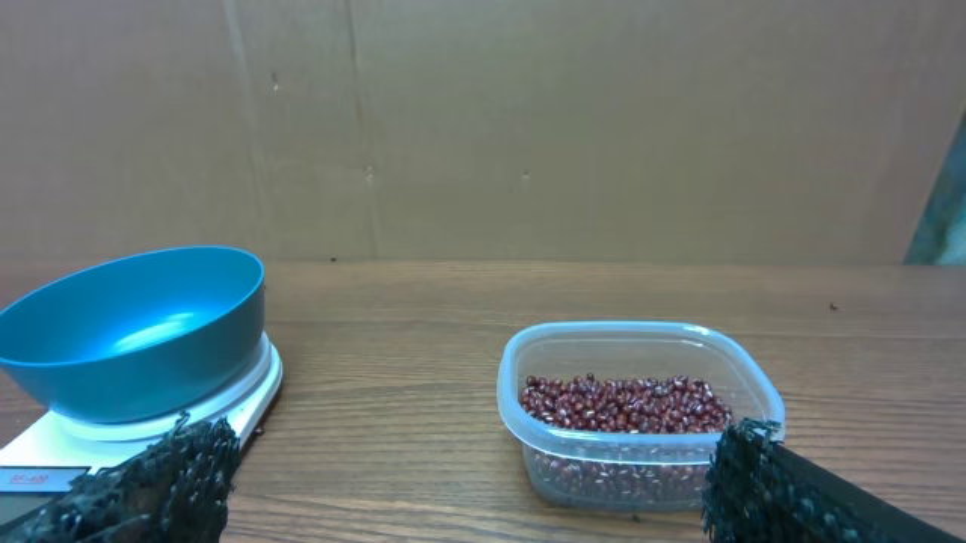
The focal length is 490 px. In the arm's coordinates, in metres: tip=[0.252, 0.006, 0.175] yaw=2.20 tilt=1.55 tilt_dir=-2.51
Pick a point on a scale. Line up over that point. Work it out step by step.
Scale: pixel (65, 447)
Where the gripper would land: below the picture
Gap right in the picture ~ -0.278 m
Gap up in the picture ~ 0.167 m
Picture right, in the arm's axes = (cos(yaw), sin(yaw)) = (cos(2.20), sin(2.20)) = (-0.589, 0.808)
Picture up, in the arm's axes = (-sin(yaw), cos(yaw)) = (-0.808, -0.589)
Move = gap right * picture right + gap up * picture up = -0.278 * (-0.589, 0.808) + 0.167 * (-0.808, -0.589) = (0.029, -0.323) m
New position = tip + move = (0.252, 0.006) + (0.029, -0.323) = (0.281, -0.317) m
Distance to move = sqrt(0.029**2 + (-0.323)**2) = 0.324 m
Already lined up (within 0.02 m)? 0.324 >= 0.02, so no
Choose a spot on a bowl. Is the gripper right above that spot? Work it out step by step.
Bowl: pixel (112, 364)
Where the gripper would land: below the picture
Gap right in the picture ~ -0.214 m
Gap up in the picture ~ 0.156 m
Picture right, in the arm's axes = (cos(yaw), sin(yaw)) = (cos(2.20), sin(2.20)) = (-0.589, 0.808)
Picture up, in the arm's axes = (-sin(yaw), cos(yaw)) = (-0.808, -0.589)
Move = gap right * picture right + gap up * picture up = -0.214 * (-0.589, 0.808) + 0.156 * (-0.808, -0.589) = (0.000, -0.265) m
New position = tip + move = (0.252, 0.006) + (0.000, -0.265) = (0.252, -0.259) m
Distance to move = sqrt(0.000**2 + (-0.265)**2) = 0.265 m
Lined up (within 0.02 m)? 0.265 >= 0.02, so no
